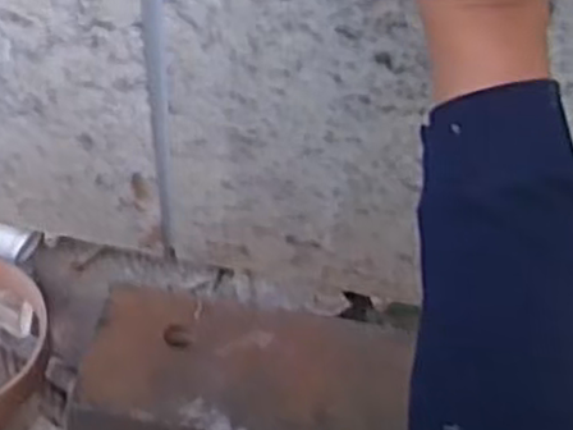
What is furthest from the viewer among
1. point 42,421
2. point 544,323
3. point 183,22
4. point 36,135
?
point 42,421

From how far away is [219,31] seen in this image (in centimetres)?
57.8

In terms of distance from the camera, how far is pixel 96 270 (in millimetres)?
1010

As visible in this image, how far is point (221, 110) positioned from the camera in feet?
2.156

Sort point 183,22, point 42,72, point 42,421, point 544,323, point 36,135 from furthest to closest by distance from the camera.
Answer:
1. point 42,421
2. point 36,135
3. point 42,72
4. point 183,22
5. point 544,323

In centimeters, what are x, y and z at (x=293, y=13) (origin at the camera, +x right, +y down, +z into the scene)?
(0.4, -11.8, 55.3)

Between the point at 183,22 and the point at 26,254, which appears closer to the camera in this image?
the point at 183,22

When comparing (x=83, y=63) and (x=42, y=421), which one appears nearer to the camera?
(x=83, y=63)

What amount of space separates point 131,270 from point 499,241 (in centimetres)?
66.0

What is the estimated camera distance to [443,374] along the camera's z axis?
1.357 ft

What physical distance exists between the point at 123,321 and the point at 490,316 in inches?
18.86

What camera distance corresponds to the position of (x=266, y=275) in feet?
2.952

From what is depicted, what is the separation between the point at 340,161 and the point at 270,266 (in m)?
0.222

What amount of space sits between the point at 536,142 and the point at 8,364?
0.684m

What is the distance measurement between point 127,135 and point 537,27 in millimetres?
373

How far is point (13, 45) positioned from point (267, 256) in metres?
0.330

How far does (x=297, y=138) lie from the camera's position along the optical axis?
674 mm

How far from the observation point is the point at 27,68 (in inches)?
25.60

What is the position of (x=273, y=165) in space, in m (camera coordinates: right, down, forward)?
(-0.011, -0.037, 0.712)

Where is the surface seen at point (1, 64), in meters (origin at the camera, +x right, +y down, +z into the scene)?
(-0.202, -0.106, 0.654)

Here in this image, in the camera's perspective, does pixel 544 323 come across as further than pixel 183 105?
No

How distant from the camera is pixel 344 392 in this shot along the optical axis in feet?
2.594

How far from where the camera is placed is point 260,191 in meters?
0.755
